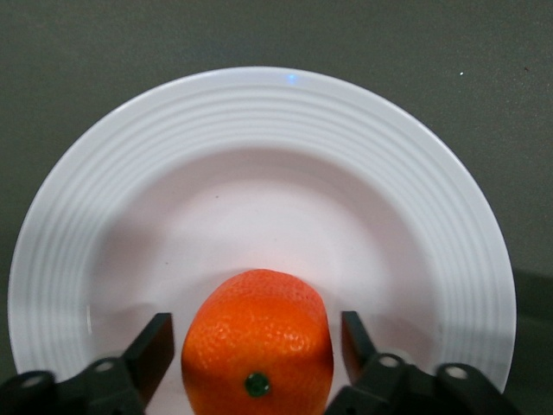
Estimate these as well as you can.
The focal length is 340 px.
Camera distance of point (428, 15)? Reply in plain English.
Point (428, 15) sits 16.1 cm from the camera.

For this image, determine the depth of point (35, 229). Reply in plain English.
Measured from the camera, point (35, 229) is 14.2 cm away.

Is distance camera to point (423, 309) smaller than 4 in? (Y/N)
N

